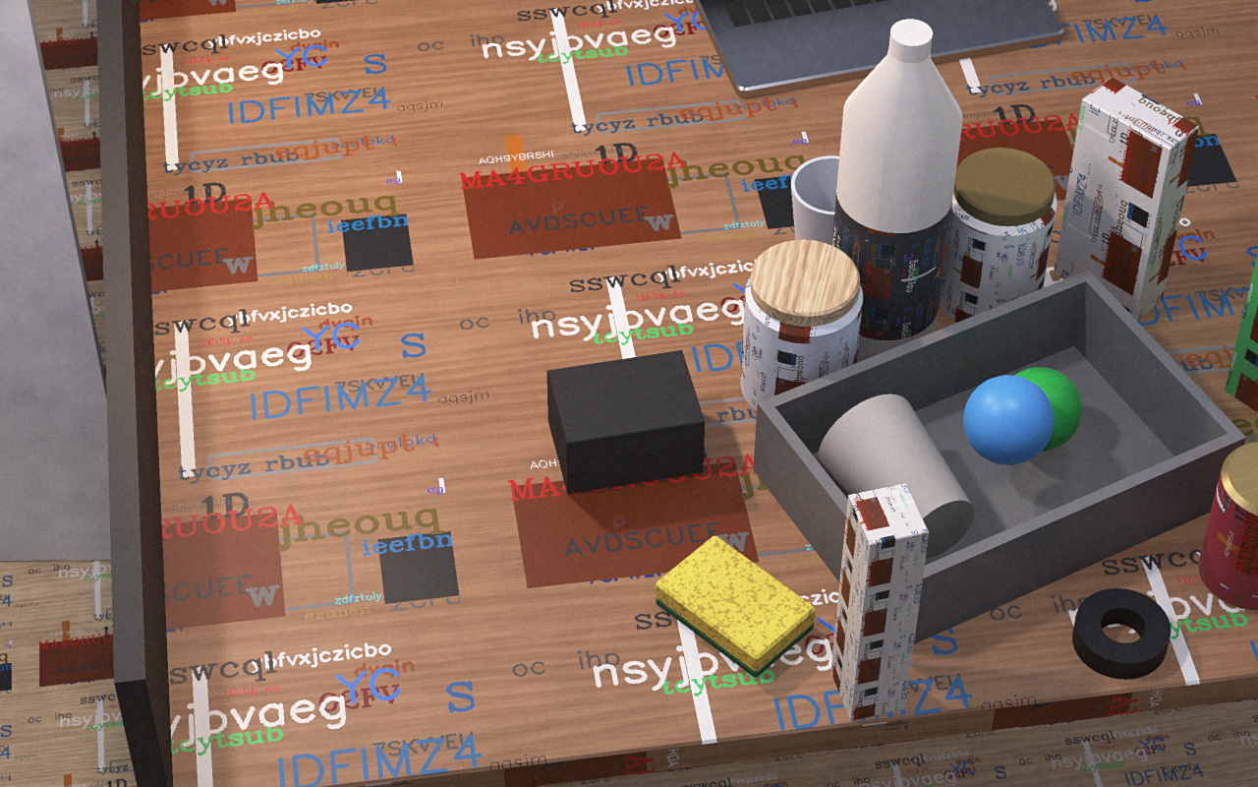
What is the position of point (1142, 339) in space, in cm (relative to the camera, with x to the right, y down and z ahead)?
(39.1, -4.1, 204.7)

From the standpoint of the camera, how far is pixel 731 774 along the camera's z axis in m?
2.776

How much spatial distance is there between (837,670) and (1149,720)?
101.9 cm

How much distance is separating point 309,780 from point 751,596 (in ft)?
1.122

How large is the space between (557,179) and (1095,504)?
585 mm

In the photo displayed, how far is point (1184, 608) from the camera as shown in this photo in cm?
196.4

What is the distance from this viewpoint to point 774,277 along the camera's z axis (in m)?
2.019

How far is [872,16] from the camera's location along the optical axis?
94.86 inches

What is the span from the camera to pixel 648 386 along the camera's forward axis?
203.3 cm

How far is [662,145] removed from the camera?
230.8cm

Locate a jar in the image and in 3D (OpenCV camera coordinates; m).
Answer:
(997,231), at (0.284, -0.125, 2.070)

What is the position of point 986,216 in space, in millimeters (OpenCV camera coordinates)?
(275, -136, 2065)

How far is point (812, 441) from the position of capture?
6.727 feet

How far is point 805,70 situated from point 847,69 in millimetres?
37

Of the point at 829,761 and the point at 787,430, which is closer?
the point at 787,430

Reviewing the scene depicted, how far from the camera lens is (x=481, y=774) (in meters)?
1.868

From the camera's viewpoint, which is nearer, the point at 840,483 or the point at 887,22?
the point at 840,483

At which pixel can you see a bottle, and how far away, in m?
(898,189), 1.977 m

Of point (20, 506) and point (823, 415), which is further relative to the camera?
point (20, 506)
